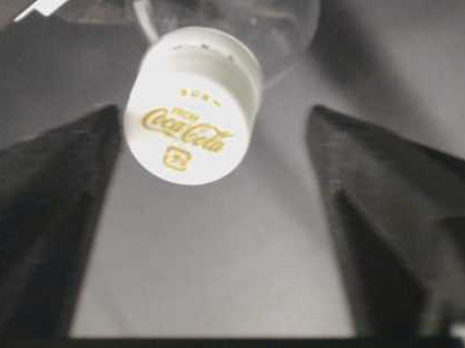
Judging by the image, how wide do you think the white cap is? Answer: Approximately 2.9 centimetres.
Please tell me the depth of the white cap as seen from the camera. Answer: Approximately 16.2 centimetres.
